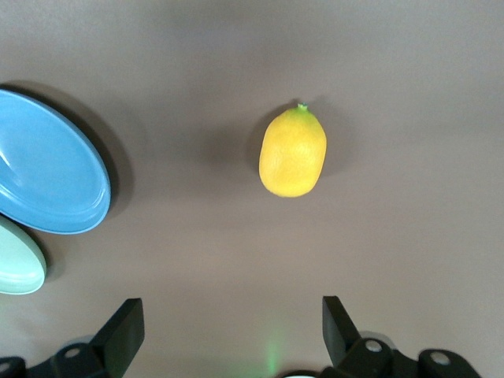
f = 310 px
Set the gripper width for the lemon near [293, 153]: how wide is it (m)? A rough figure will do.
about 0.06 m
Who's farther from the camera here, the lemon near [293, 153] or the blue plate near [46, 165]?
the blue plate
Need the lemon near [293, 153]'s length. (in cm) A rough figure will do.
about 9 cm
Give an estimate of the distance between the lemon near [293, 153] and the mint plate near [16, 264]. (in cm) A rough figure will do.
about 52 cm
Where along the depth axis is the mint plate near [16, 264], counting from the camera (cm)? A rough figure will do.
about 51 cm
